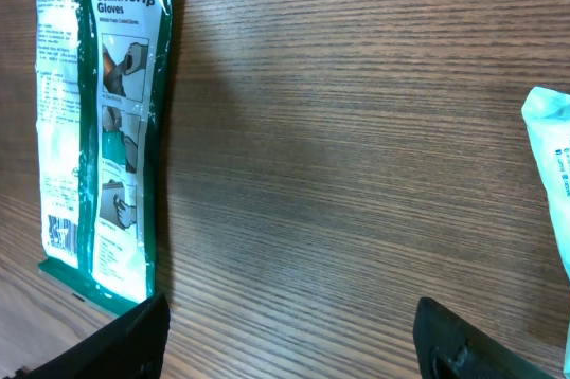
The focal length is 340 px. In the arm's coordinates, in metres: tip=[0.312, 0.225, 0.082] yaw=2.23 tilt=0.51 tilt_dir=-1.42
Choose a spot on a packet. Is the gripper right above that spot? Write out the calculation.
Packet: at (102, 40)
Going straight down, the gripper lands at: (372, 225)
Offset right in the picture: about -0.184 m
Offset up in the picture: about 0.106 m
Picture right, in the arm's axes = (cos(yaw), sin(yaw)) = (cos(2.23), sin(2.23)) = (-0.612, 0.790)
Picture up, in the arm's axes = (-sin(yaw), cos(yaw)) = (-0.790, -0.612)
Move = offset right * picture right + offset up * picture up = -0.184 * (-0.612, 0.790) + 0.106 * (-0.790, -0.612) = (0.029, -0.210) m
Target = tip + move = (0.312, 0.225) + (0.029, -0.210) = (0.341, 0.015) m
Distance to move = sqrt(0.029^2 + (-0.210)^2) = 0.212 m
Lined up (within 0.02 m)? 0.212 >= 0.02, so no
